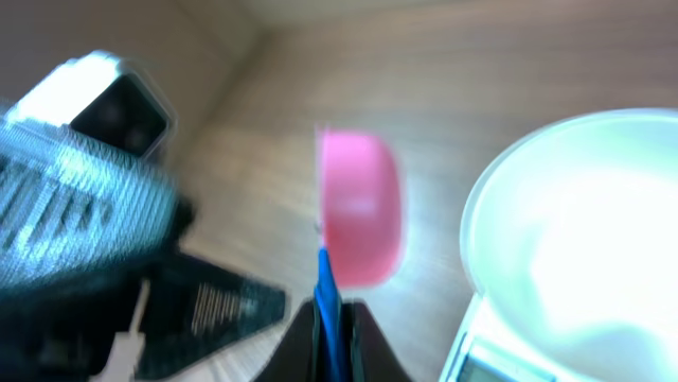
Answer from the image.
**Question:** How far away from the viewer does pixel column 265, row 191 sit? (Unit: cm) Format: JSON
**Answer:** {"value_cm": 55.3}

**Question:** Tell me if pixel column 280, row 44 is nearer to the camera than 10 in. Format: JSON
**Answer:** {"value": false}

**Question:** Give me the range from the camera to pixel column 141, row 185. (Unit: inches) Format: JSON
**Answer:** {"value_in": 3.2}

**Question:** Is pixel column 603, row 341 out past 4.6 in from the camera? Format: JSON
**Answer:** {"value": true}

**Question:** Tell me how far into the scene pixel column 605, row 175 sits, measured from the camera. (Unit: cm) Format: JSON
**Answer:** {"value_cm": 24.4}

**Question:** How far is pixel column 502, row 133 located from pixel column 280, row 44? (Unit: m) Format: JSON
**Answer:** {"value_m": 0.566}

